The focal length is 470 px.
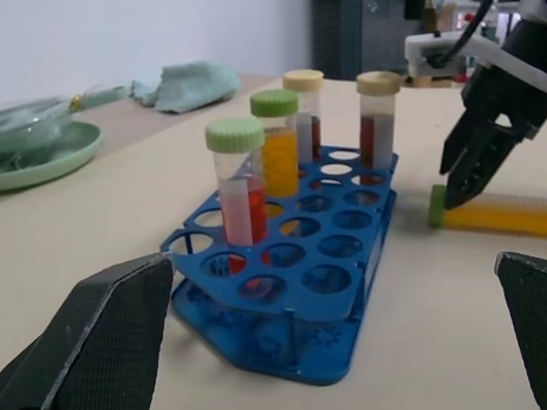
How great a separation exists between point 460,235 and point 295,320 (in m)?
0.198

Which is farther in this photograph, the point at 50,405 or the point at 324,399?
the point at 324,399

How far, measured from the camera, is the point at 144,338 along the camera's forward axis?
0.085m

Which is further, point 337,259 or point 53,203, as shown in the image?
point 53,203

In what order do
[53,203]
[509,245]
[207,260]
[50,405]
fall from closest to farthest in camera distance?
[50,405], [207,260], [509,245], [53,203]

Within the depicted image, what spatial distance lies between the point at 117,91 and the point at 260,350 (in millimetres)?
422

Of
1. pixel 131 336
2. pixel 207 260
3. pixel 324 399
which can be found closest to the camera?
pixel 131 336

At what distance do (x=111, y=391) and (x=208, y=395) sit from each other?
0.601 feet

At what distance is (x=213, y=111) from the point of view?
0.740 m

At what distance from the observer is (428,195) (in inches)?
17.07

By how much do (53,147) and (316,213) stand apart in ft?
1.239

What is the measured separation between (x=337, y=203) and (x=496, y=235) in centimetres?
13.7

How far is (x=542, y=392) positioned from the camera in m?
0.081

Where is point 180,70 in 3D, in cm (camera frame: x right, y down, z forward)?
(-14.7, -21.3, 75.5)

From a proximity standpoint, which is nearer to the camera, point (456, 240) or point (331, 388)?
point (331, 388)

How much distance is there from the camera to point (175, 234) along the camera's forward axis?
30.7 centimetres

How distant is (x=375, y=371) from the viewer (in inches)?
9.67

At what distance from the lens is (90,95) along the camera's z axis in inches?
22.20

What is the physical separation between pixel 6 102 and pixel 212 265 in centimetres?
53.5

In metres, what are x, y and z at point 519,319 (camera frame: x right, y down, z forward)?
(0.050, 0.023, 0.091)

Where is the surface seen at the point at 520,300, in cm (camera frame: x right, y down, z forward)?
(5.0, 1.9, 9.0)

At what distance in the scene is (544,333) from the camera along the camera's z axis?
81 millimetres

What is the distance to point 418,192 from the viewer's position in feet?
1.444
